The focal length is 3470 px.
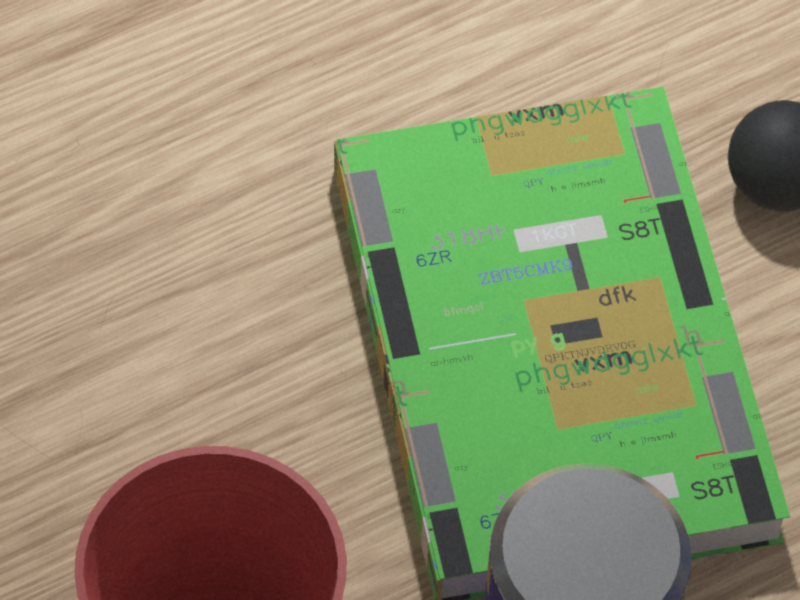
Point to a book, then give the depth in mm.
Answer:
(552, 322), 1291 mm

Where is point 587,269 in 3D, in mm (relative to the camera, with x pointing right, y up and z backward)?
(70, 11, -1303)

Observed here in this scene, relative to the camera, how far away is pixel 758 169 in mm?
1314

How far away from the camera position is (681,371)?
50.45 inches

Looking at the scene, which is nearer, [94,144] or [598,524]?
[598,524]

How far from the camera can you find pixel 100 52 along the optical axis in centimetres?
137.4

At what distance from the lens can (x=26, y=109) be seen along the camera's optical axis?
136.0cm

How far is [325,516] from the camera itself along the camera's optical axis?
46.08 inches

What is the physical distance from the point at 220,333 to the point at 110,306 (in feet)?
0.142

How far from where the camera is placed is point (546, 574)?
1127 millimetres

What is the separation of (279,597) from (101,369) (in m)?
0.126

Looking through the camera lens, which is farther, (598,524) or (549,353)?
(549,353)

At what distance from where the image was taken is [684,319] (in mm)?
1293

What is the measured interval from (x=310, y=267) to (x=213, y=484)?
6.08 inches

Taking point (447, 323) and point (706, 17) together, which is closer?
point (447, 323)

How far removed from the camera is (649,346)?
1.286 metres

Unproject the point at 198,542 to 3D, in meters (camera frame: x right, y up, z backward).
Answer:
(-0.071, -0.085, -1.221)

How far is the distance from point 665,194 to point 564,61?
86mm
